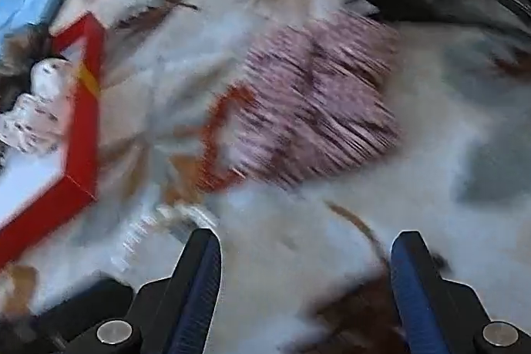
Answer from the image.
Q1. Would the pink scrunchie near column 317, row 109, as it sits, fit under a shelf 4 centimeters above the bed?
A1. yes

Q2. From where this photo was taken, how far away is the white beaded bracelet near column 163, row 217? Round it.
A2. 24 centimeters

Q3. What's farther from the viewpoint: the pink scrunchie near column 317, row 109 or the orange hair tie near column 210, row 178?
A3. the orange hair tie

